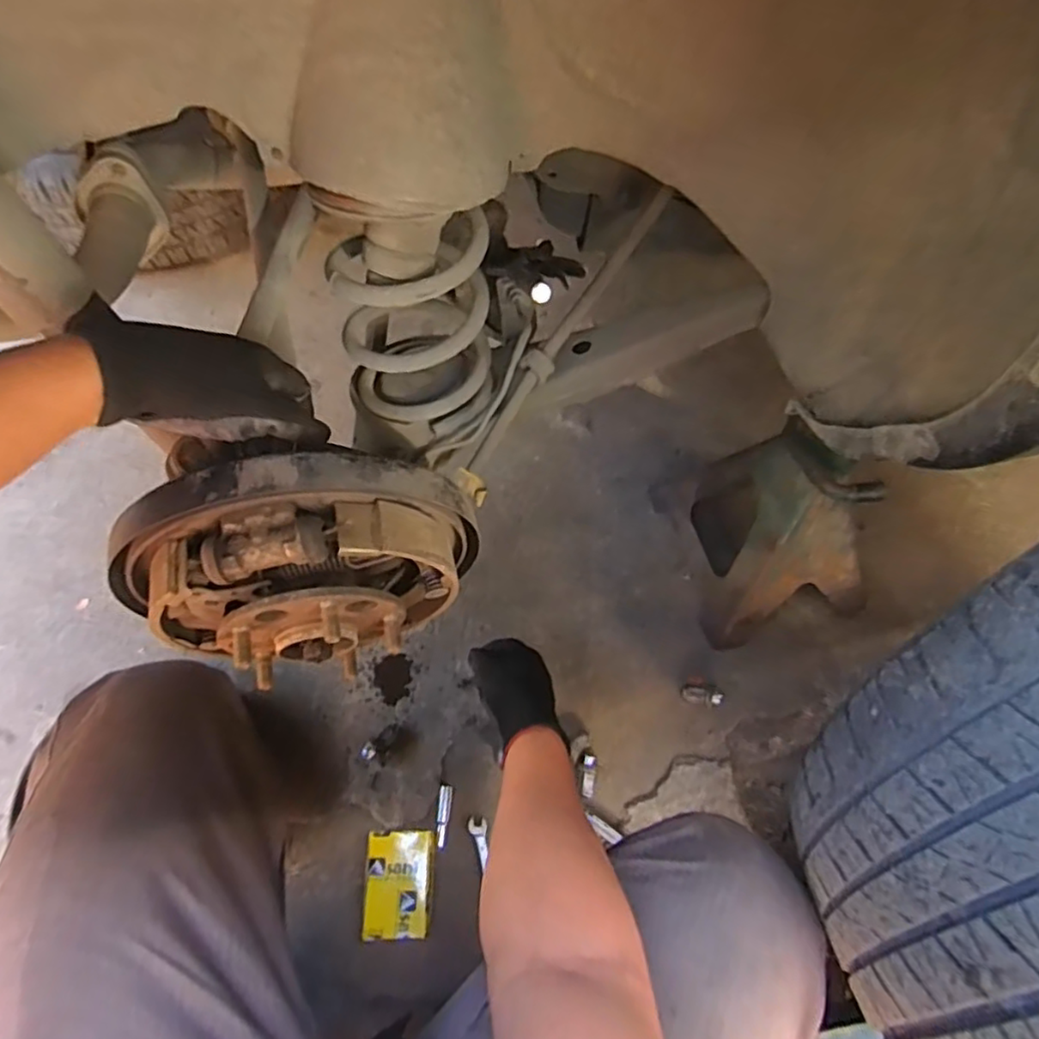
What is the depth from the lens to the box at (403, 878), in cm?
69.5
